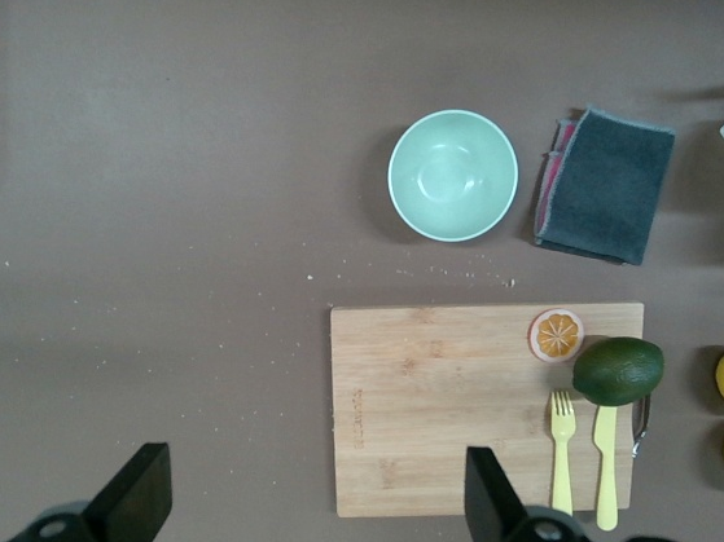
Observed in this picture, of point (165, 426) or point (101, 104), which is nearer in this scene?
point (101, 104)

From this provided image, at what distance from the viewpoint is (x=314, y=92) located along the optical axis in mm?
504

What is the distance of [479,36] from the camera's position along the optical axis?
49.9 cm

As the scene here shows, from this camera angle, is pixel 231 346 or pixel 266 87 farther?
pixel 231 346

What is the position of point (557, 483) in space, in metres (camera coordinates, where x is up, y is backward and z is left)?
(-0.233, -0.546, -0.214)

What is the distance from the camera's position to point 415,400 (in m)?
0.534

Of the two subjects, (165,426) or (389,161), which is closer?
(389,161)

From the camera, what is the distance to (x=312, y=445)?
55.5 cm

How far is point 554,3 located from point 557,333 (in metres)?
0.331

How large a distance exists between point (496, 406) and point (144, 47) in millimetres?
518

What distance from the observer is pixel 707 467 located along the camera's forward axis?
0.565 metres

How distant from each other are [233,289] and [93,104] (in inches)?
9.21

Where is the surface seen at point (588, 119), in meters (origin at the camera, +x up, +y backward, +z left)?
(0.150, -0.497, -0.224)

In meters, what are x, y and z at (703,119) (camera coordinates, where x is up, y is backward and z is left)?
(0.155, -0.513, -0.349)

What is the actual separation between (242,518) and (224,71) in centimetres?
48.8

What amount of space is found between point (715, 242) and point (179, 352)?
1.916 ft

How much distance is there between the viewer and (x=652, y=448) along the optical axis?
0.561m

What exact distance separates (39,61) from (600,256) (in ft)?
1.993

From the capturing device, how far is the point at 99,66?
1.631 feet

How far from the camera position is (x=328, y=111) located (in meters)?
0.507

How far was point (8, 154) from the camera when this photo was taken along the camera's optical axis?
0.507 m
